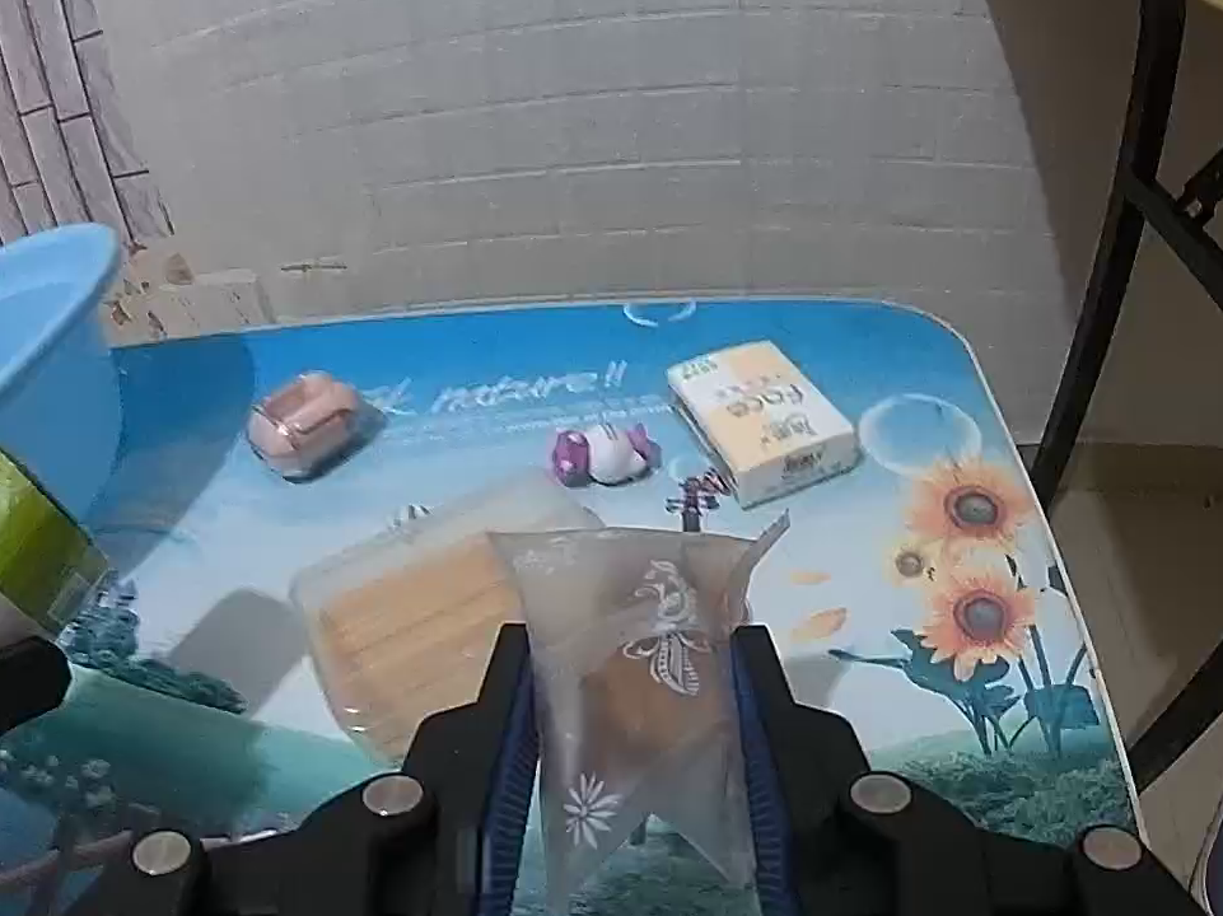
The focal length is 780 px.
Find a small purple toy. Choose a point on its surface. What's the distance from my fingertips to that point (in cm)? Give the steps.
Where the fingertips would meet: at (636, 657), depth ≈ 12.9 cm
Small purple toy: at (602, 451), depth ≈ 27.4 cm
Ahead = object depth - fingertip depth = 27.4 - 12.9 = 14.5 cm
Right of the fingertips ≈ -1.1 cm
Down from the fingertips ≈ -3.4 cm
Total distance = √(ahead² + right² + down²) = √(14.5² + (-1.1)² + (-3.4)²) = 14.9 cm
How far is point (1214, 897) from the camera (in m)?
0.520
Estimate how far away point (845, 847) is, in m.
0.071
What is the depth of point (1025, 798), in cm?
17.4
